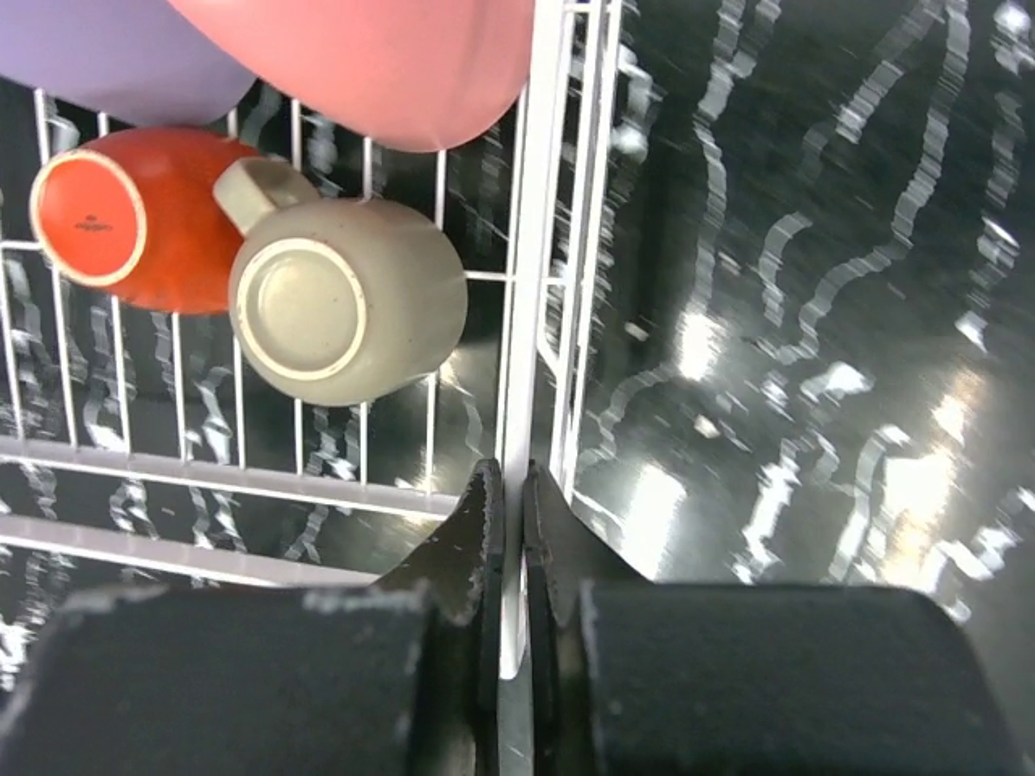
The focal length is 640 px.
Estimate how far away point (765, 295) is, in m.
0.245
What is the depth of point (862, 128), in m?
0.227
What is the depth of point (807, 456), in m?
0.256
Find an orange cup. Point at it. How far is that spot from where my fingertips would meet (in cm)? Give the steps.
Where the fingertips would meet: at (516, 477), depth ≈ 14.9 cm
Orange cup: at (131, 225), depth ≈ 18.3 cm
Ahead = object depth − fingertip depth = 18.3 − 14.9 = 3.4 cm
Right of the fingertips ≈ -11.2 cm
Down from the fingertips ≈ -6.9 cm
Total distance = √(ahead² + right² + down²) = √(3.4² + (-11.2)² + (-6.9)²) = 13.6 cm
